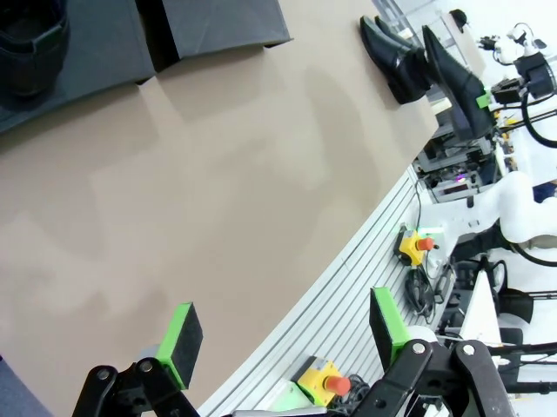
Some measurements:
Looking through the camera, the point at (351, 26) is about 72 cm away.
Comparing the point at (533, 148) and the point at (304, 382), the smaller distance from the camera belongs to the point at (304, 382).
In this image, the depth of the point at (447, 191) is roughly 262 cm.
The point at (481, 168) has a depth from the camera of 232 cm.
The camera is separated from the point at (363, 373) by 72 cm.
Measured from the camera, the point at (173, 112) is 38 cm away.
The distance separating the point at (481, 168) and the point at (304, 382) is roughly 255 cm.
